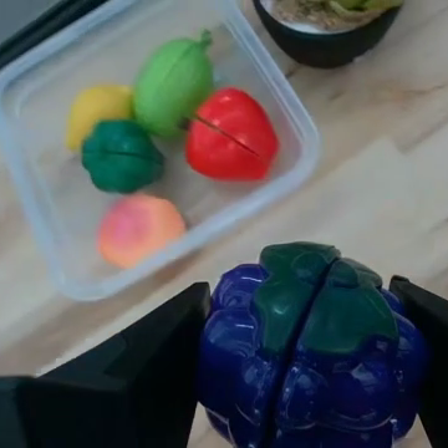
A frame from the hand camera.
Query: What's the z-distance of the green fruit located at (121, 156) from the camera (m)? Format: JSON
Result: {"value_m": 0.250}
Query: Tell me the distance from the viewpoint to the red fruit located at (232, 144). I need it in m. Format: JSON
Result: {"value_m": 0.241}
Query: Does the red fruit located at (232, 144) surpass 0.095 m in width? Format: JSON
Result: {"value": false}
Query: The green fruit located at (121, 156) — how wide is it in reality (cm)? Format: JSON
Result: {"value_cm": 4.4}
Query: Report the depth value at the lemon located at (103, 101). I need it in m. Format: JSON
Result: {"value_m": 0.276}
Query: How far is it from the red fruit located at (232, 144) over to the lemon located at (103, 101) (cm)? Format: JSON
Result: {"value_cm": 10.4}
